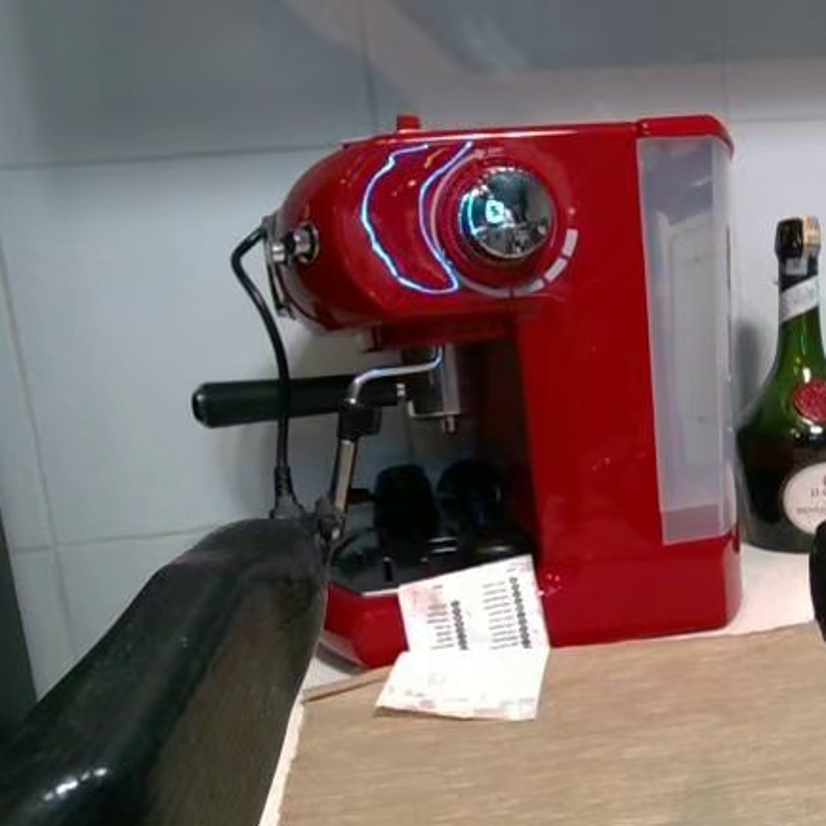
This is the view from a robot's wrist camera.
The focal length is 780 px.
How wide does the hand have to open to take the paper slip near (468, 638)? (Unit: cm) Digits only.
7.5
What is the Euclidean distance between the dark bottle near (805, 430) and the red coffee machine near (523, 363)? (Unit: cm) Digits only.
24.4
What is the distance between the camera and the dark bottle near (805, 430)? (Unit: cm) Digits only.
54.0
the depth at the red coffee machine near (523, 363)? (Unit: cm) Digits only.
40.4
